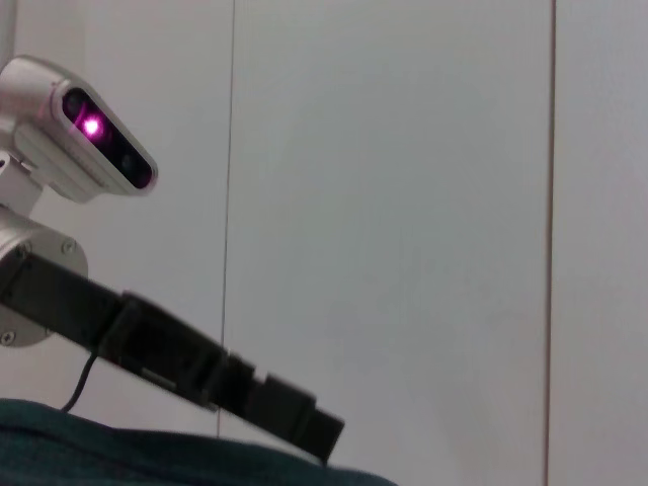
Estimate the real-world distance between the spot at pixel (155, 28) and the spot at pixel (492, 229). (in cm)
Somewhere around 49.2 cm.

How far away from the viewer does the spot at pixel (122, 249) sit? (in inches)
About 29.6 in from the camera.

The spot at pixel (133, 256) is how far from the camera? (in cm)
I'd say 73.5 cm.

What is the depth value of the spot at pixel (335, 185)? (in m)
The camera is 0.535 m from the spot at pixel (335, 185).

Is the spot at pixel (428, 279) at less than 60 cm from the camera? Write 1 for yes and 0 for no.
1

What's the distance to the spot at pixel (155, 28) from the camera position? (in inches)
28.5 in from the camera.

